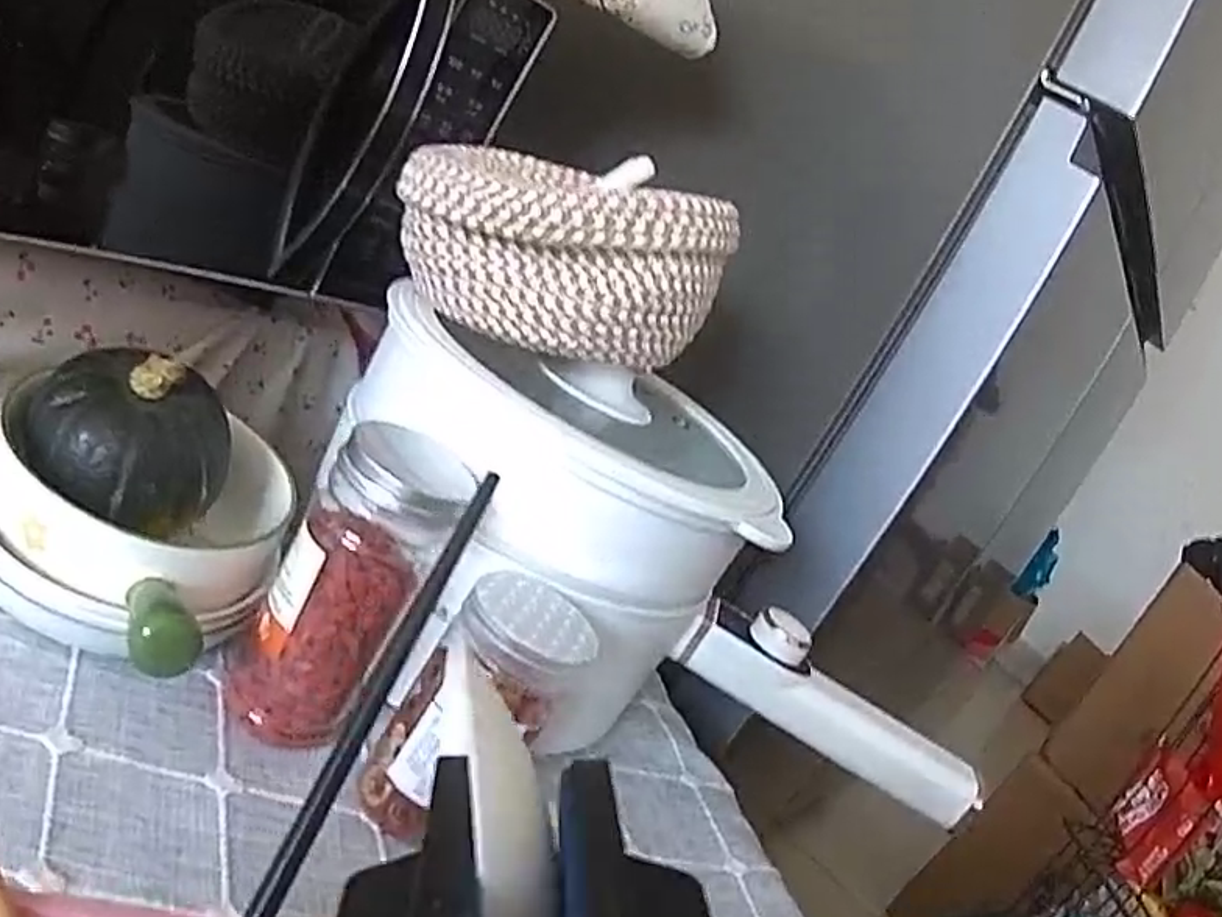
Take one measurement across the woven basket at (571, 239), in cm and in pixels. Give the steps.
True size ~ 15.3 cm
Opposite edges: (403, 224), (714, 295)
Apparent size = sqrt((714 - 403)**2 + (295 - 224)**2) = 319 px
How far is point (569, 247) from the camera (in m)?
0.426
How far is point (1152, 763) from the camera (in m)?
0.559
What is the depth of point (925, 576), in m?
0.806
